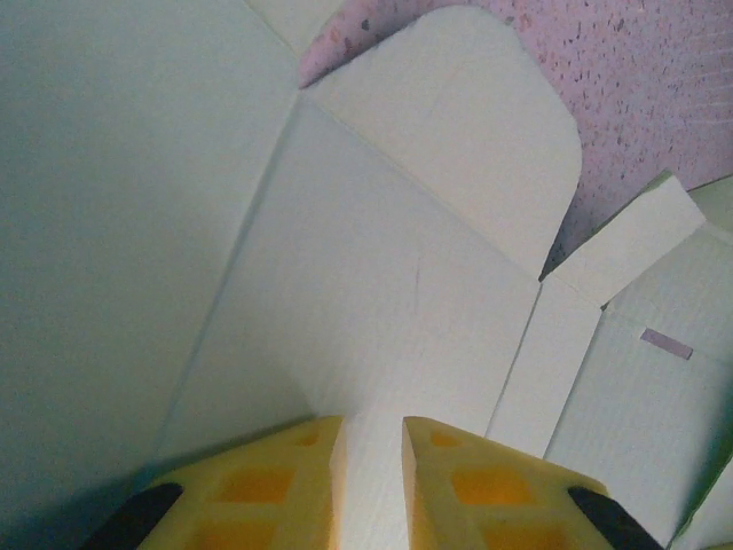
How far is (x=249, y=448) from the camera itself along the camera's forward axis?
0.243ft

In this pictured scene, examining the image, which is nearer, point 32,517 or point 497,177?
point 32,517

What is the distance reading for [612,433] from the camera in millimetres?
171

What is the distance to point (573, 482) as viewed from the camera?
0.206 ft

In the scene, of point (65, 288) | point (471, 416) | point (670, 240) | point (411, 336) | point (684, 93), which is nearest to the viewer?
point (65, 288)

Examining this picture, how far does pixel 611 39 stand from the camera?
0.166 meters

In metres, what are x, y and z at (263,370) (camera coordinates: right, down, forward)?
(-0.019, 0.018, 0.082)

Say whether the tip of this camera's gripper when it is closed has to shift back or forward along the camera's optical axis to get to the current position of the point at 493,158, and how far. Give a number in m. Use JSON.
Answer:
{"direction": "forward", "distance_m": 0.026}

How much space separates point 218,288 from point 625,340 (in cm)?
16.5

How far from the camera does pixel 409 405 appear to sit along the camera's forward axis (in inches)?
4.36

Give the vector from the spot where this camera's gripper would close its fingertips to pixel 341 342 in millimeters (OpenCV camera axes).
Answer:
(-6, -20, 0)

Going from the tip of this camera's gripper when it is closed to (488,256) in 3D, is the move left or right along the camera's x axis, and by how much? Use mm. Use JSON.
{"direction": "right", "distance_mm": 33}

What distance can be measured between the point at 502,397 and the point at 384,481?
0.166ft

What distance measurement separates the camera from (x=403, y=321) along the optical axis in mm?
105

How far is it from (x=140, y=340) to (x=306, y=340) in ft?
0.099

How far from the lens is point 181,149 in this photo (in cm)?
6.7

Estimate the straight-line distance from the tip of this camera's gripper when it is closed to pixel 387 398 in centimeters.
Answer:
1.4

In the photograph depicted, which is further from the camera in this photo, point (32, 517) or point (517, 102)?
point (517, 102)

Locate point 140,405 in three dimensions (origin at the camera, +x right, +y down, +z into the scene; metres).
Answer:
(-0.035, 0.020, 0.069)

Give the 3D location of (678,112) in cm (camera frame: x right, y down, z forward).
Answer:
(16.8, -8.7, 23.8)

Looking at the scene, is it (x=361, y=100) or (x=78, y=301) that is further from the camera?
(x=361, y=100)

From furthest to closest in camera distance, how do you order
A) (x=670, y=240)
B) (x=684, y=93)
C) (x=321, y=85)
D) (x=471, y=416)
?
(x=684, y=93) → (x=670, y=240) → (x=471, y=416) → (x=321, y=85)

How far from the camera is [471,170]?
0.374 feet

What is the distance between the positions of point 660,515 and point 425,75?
7.25 inches

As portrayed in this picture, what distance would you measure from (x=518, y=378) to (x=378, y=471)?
0.062 meters

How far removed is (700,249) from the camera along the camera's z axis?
0.174 metres

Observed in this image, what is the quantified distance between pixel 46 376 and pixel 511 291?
114 mm
